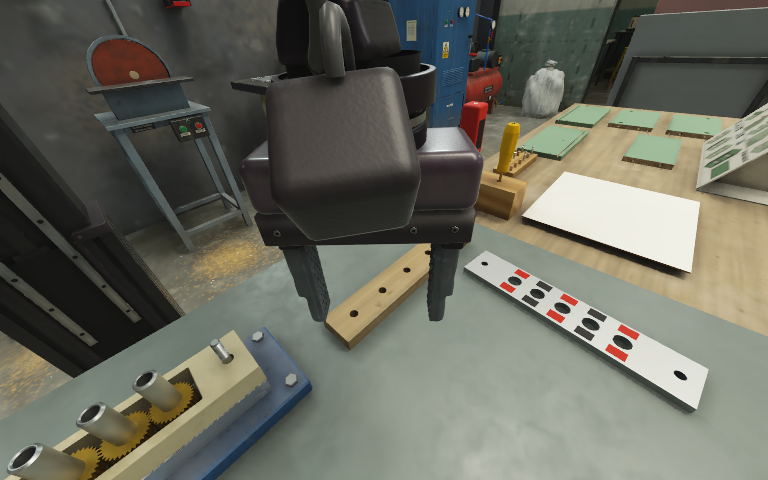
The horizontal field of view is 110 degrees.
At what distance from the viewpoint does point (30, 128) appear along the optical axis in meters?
1.547

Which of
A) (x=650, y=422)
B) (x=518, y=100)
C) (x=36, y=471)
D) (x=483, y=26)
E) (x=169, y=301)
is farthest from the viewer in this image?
(x=518, y=100)

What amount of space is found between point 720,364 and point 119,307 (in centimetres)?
80.6

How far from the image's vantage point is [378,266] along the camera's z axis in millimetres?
438

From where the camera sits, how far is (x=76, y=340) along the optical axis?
425 mm

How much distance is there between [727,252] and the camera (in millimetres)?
507

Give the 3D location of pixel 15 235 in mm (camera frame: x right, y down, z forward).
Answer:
(-461, -6, 341)

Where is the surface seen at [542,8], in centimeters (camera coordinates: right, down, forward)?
(216.9, -316.8, 373.5)

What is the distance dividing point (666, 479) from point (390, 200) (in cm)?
35.0

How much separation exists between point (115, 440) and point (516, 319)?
39.7cm

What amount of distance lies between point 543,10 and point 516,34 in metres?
0.399

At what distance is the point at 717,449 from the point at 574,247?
35.9cm

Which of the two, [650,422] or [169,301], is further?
[169,301]

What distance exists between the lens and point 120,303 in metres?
0.446

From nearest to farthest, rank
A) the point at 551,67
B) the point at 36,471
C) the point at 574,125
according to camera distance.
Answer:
1. the point at 36,471
2. the point at 574,125
3. the point at 551,67

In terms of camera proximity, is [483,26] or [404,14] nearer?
[404,14]

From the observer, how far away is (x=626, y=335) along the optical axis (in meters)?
0.311

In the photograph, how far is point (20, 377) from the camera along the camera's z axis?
1191mm

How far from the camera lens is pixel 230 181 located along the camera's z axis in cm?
182.8

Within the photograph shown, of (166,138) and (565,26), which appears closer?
(166,138)

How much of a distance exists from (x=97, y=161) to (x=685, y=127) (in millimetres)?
3097

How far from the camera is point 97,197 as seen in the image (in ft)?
6.086

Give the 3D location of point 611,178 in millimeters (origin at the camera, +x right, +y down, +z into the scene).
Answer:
(633, -171, 760)
